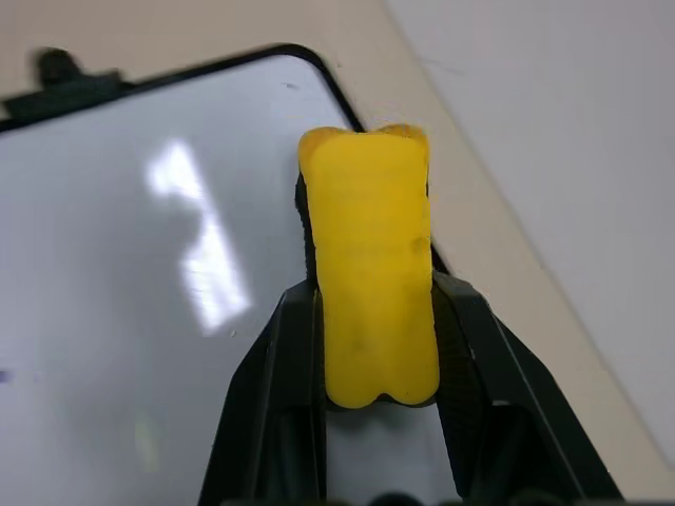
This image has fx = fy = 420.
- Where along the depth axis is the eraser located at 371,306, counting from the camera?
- 8.7 cm
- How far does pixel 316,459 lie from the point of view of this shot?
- 6.8 cm
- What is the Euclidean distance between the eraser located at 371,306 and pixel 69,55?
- 11.4 cm
